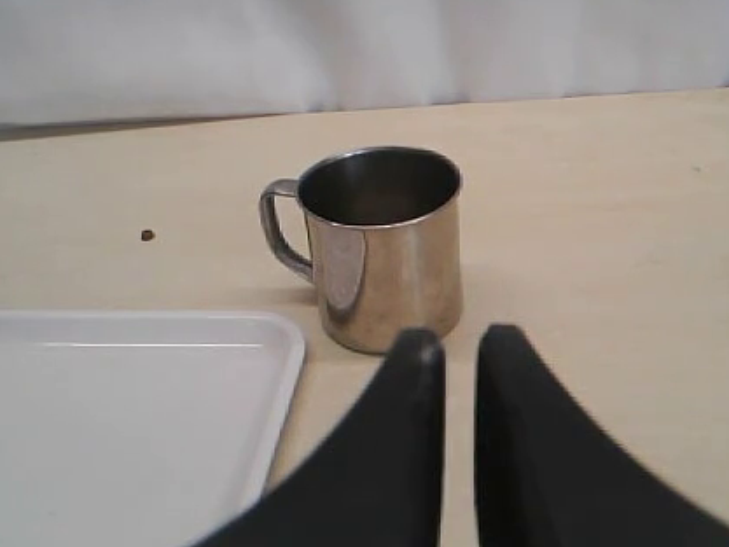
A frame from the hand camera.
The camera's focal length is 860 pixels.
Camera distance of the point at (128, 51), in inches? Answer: 26.3 inches
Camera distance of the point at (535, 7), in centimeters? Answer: 63.6 centimeters
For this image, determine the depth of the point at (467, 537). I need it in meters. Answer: 0.342 meters
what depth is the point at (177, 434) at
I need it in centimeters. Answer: 40.8 centimeters
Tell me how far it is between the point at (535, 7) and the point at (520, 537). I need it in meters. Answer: 0.615 meters
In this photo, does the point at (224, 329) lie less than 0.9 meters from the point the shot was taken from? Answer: Yep
